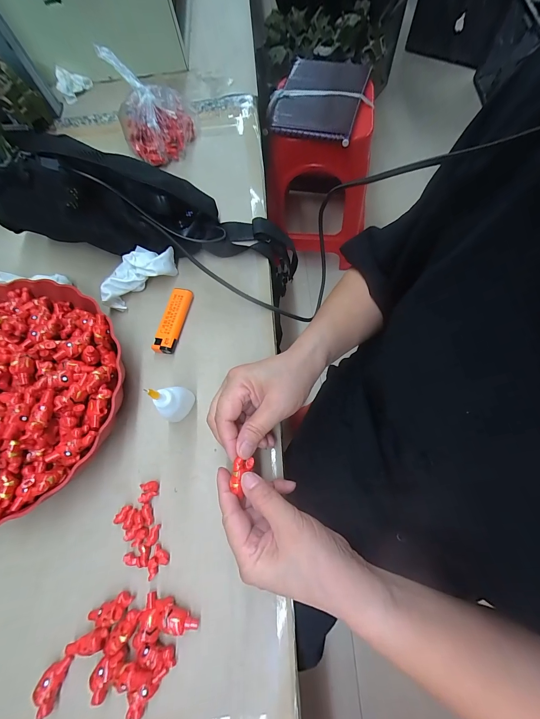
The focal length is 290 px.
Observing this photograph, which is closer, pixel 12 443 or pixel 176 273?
pixel 12 443

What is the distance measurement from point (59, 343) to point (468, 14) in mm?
2501

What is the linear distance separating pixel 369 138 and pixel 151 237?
78.2cm

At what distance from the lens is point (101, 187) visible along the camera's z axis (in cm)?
30.2

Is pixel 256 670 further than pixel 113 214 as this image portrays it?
No

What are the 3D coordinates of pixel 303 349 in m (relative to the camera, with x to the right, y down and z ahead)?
(0.032, -0.009, 0.276)

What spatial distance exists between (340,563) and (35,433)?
25.5 cm

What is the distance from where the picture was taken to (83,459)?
9.69 inches

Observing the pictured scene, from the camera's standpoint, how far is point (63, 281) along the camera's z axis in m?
0.351

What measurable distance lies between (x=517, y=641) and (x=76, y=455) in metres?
0.363

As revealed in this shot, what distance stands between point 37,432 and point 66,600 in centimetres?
15.8

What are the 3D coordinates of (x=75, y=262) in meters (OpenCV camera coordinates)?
(-0.262, -0.131, 0.386)

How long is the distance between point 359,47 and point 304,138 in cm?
59.1

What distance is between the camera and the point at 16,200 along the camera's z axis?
0.974ft

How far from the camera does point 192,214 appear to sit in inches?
14.04

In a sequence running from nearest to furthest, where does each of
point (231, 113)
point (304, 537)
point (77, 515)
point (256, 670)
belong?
point (304, 537) → point (256, 670) → point (77, 515) → point (231, 113)

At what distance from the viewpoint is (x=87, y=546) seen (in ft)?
0.881

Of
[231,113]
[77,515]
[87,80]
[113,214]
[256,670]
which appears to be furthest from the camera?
[87,80]

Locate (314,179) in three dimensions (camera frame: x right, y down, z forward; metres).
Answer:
(0.197, -0.795, 1.266)

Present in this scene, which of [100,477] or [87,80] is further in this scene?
[87,80]

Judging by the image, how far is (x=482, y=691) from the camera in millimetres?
186

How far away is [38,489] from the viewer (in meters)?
0.230

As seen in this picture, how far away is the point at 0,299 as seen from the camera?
32.8 cm
